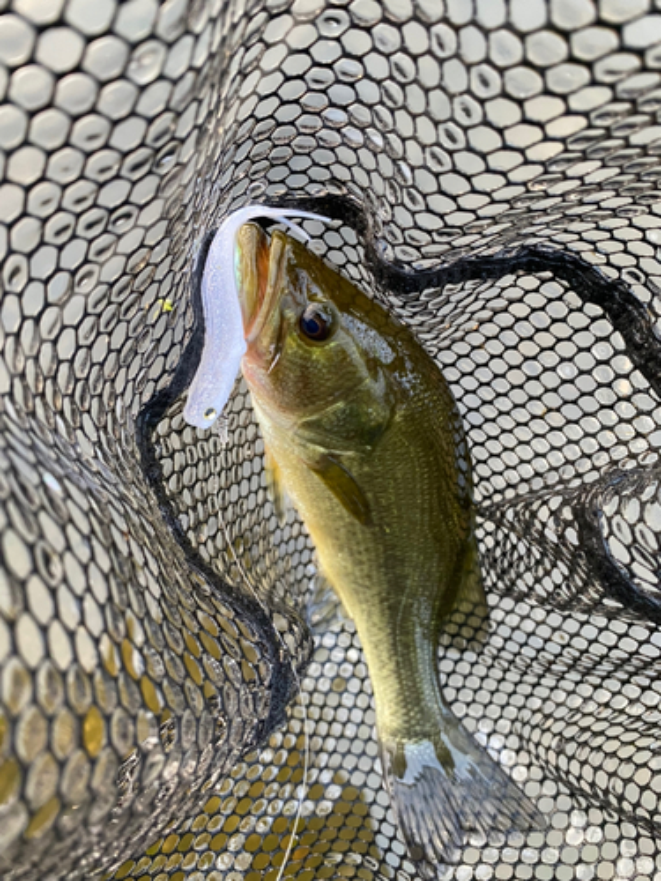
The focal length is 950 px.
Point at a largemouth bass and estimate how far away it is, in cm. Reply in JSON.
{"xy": [379, 520], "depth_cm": 41.9}
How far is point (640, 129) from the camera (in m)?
0.35
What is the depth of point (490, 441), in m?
0.48
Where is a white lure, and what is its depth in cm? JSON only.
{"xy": [224, 316], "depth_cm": 38.0}
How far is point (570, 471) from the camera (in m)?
0.47
